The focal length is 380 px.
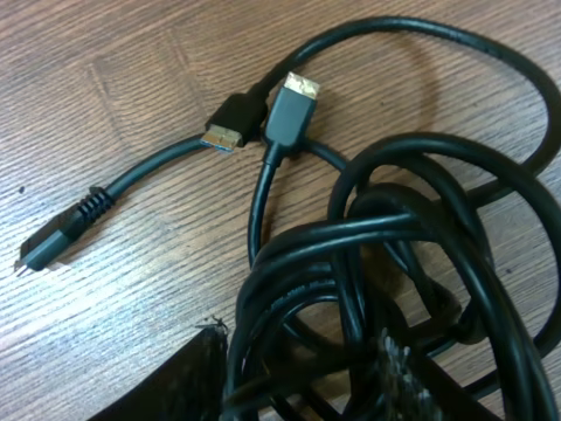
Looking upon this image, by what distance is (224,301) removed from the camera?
159 mm

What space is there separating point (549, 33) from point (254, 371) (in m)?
0.193

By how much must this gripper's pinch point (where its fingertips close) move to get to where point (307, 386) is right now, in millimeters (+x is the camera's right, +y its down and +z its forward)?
(5, 36, 54)

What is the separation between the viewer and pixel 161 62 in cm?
16.6

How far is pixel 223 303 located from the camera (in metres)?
0.159

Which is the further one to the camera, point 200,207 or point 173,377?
point 200,207

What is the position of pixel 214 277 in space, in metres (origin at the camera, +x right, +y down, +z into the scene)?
(-0.027, 0.028, 0.160)

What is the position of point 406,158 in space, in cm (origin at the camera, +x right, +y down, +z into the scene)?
(3.6, -1.5, 10.5)

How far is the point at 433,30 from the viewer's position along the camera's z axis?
0.525ft

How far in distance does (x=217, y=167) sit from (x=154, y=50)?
57mm

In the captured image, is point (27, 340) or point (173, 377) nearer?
point (173, 377)

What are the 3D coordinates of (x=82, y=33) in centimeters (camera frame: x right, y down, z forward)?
(-8.4, -7.5, 16.7)

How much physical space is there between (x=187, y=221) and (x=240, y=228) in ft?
0.072

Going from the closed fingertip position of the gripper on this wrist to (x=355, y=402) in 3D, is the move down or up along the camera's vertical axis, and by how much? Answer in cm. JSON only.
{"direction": "down", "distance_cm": 3.4}

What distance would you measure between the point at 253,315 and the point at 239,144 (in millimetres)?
59

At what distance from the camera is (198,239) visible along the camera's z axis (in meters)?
0.161

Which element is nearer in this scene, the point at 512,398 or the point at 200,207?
the point at 512,398

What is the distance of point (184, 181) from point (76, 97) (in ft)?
0.189

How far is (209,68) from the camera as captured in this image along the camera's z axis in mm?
165

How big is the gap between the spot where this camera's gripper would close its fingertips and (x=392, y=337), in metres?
0.022

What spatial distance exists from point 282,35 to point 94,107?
0.086 metres

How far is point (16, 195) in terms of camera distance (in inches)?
6.44

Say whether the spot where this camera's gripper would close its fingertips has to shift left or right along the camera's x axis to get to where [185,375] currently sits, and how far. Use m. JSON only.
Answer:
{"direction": "left", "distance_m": 0.023}

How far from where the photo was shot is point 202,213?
162 mm

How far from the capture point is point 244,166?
162 mm
